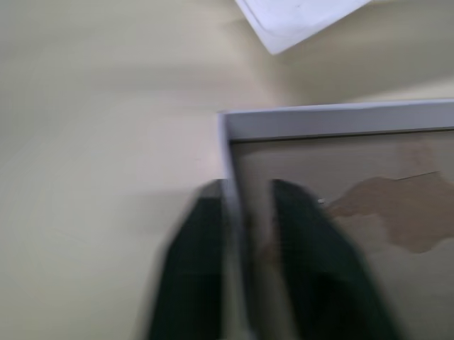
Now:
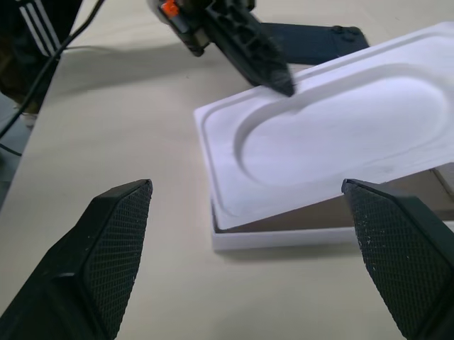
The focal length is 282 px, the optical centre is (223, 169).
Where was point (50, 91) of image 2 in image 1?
out of view
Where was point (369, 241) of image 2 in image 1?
on the gripper
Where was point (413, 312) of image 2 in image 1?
on the gripper
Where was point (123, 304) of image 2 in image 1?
on the gripper
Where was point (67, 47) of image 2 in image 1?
out of view
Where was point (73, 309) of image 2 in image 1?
on the gripper
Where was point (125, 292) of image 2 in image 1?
on the gripper
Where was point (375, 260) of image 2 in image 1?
on the gripper
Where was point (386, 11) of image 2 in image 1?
out of view
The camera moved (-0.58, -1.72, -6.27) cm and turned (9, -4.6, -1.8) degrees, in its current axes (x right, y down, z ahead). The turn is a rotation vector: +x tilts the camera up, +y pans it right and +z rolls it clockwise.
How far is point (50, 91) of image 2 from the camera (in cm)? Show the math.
Match in image 1: out of view, so can't triangulate
Depth by eye: about 28.3 cm
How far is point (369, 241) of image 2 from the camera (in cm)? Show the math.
Match in image 1: it moves with the camera, so can't triangulate
Depth by eye: about 8.6 cm
